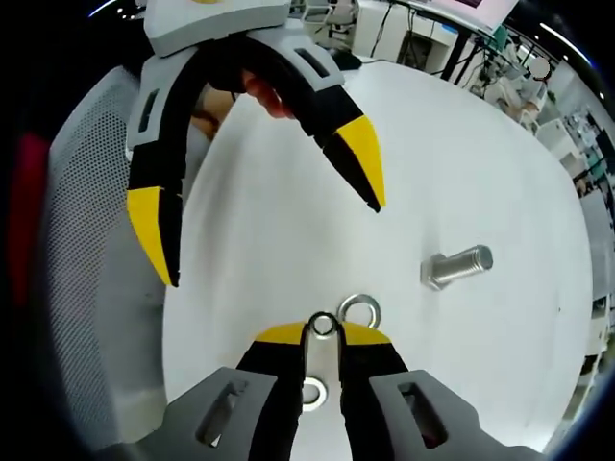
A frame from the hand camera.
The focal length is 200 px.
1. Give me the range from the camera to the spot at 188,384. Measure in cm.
12.1 cm
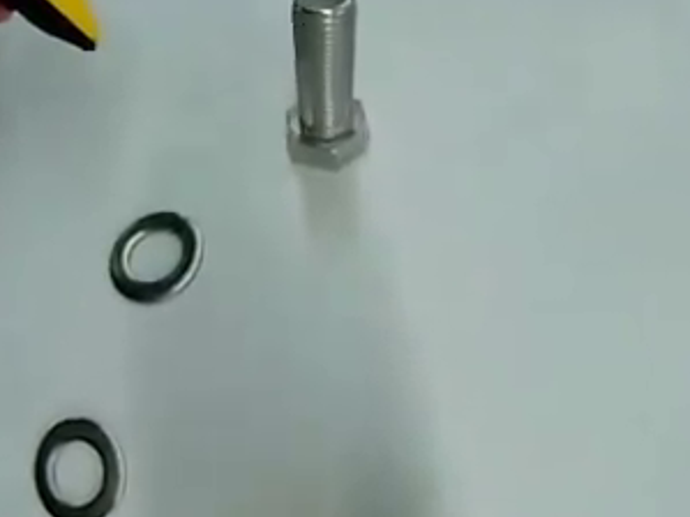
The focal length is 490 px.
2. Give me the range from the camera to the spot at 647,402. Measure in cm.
14.2 cm
